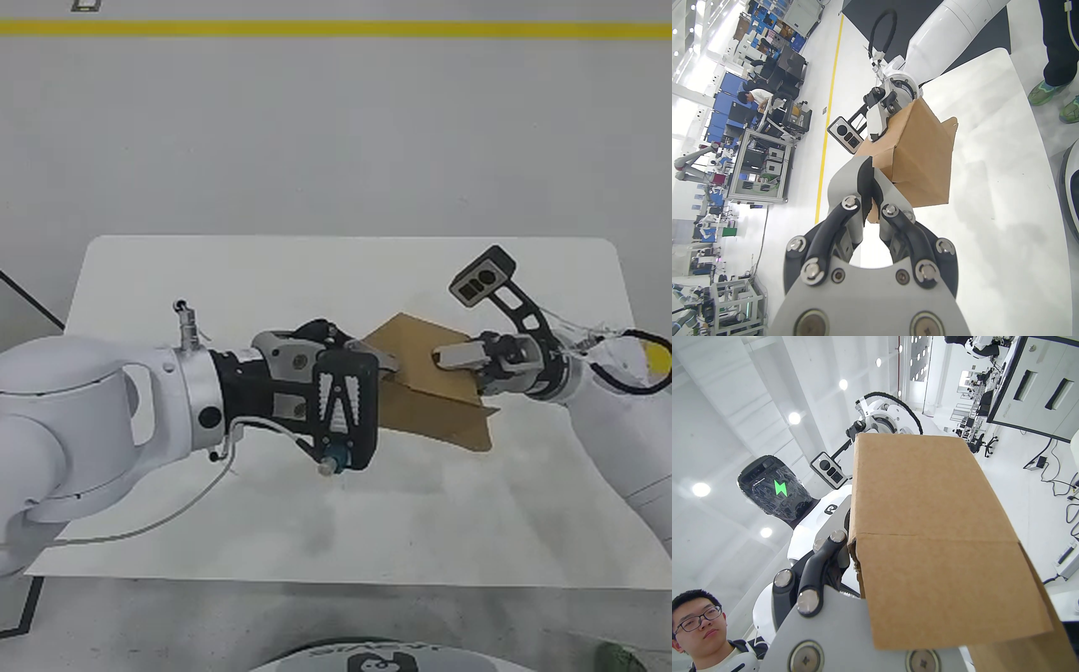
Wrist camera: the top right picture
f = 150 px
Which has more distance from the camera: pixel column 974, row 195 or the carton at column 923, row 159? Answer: pixel column 974, row 195
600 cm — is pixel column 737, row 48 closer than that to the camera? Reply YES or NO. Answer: YES
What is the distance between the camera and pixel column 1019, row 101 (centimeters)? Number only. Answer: 37.1
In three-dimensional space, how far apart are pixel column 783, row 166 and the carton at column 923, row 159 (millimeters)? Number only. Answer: 3203
